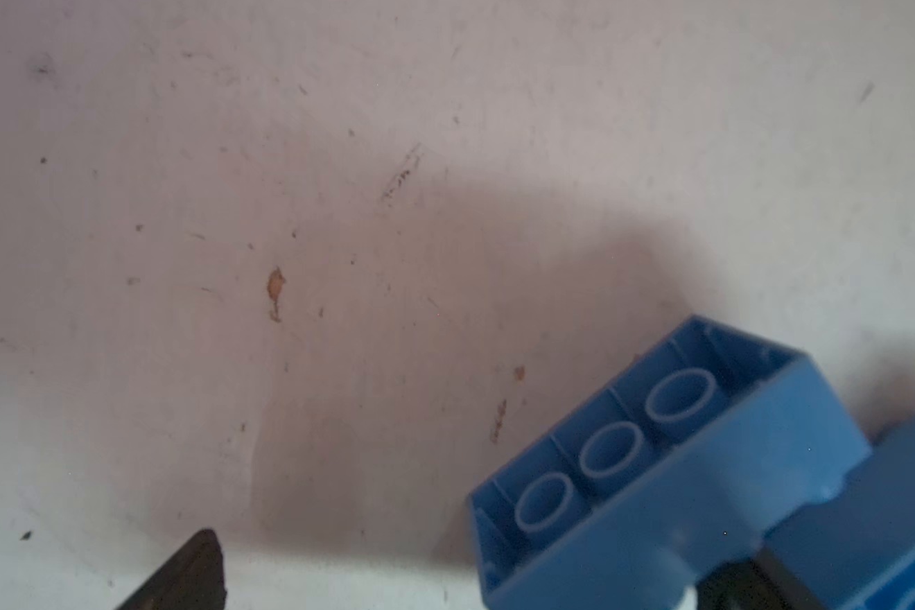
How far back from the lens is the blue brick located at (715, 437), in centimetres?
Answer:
7.6 cm
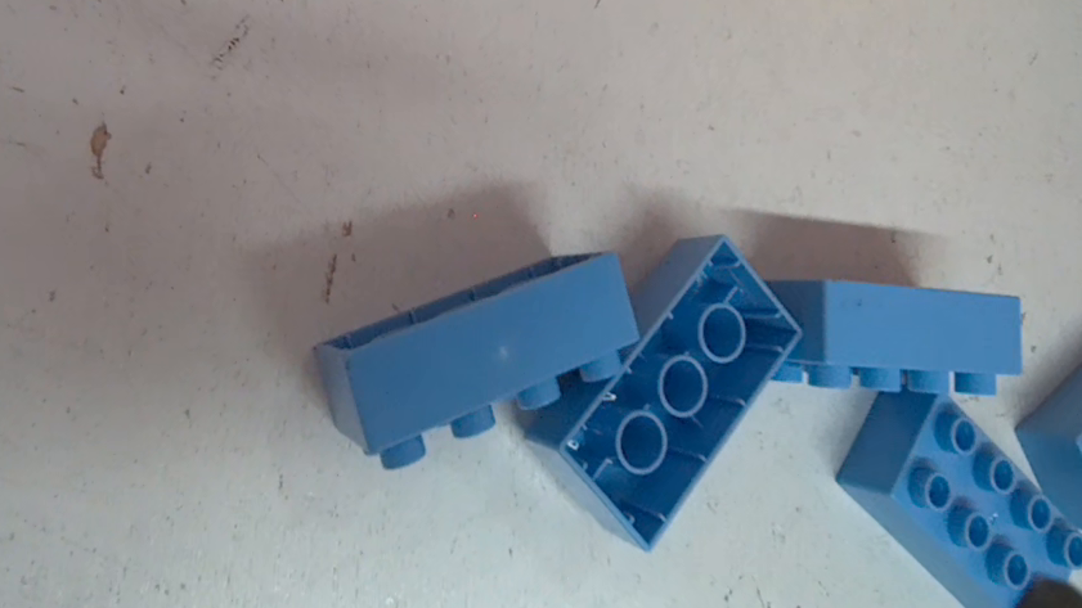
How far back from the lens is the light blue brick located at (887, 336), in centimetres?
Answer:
21.0 cm
